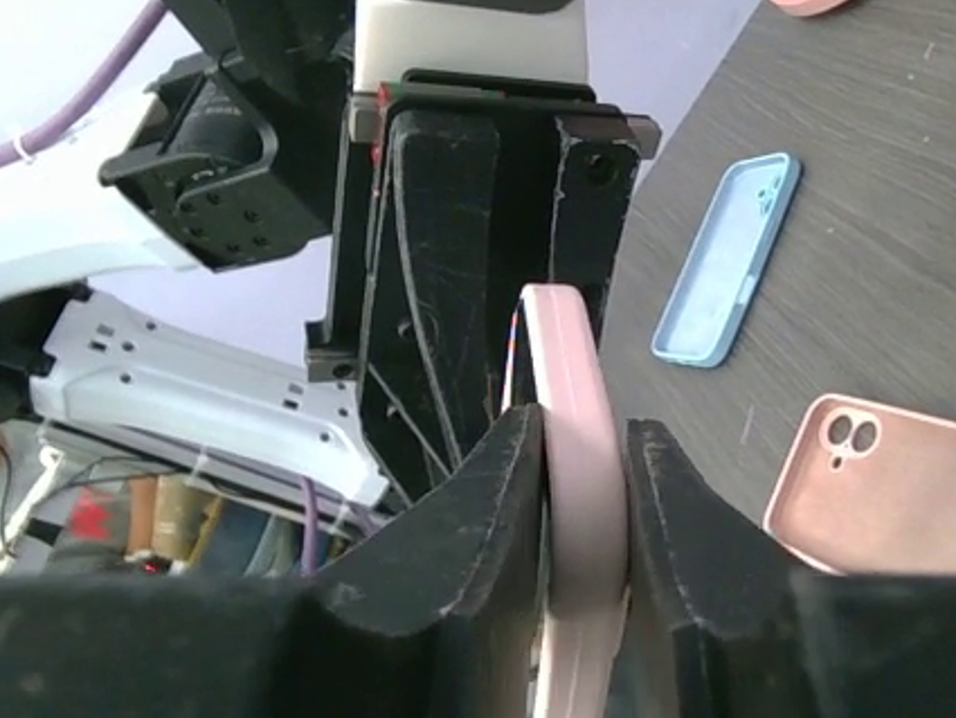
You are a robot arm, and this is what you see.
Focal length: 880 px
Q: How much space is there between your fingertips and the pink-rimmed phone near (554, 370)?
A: 1.5 cm.
